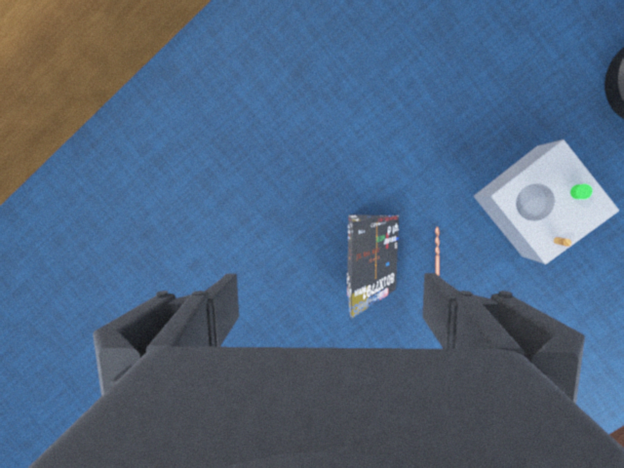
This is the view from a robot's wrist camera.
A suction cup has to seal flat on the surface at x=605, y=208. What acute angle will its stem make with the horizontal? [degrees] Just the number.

90

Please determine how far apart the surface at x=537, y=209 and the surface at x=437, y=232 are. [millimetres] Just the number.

99

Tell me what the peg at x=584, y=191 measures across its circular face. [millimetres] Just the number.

15

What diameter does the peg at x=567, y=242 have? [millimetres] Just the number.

8

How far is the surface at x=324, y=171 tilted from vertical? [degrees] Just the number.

90

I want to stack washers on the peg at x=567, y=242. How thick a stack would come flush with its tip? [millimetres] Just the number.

15

